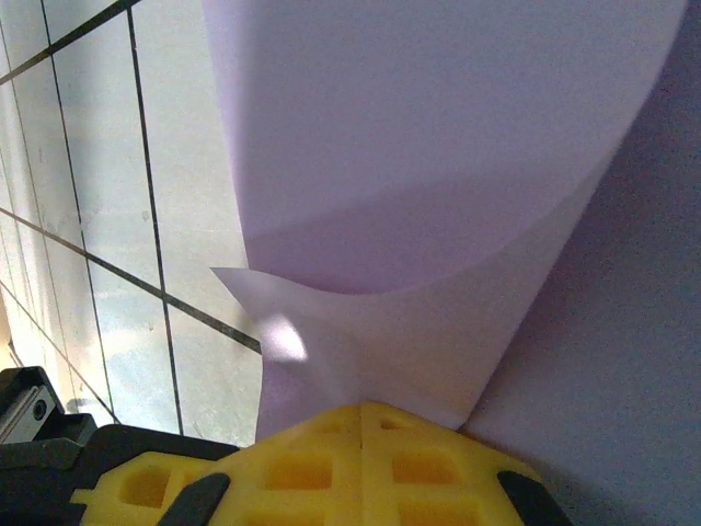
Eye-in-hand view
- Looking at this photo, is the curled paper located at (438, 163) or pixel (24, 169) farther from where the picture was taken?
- Pixel (24, 169)
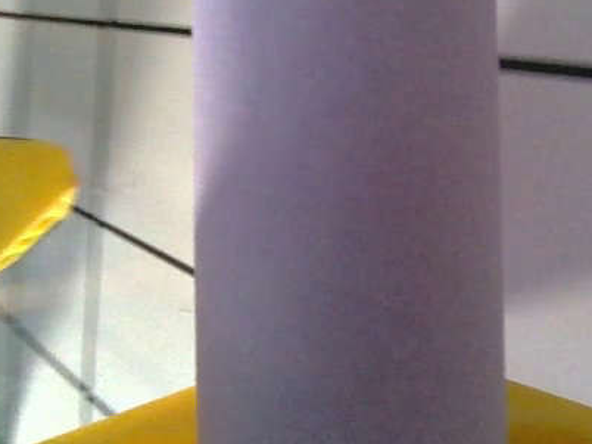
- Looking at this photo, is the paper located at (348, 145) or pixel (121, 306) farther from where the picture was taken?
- Pixel (121, 306)
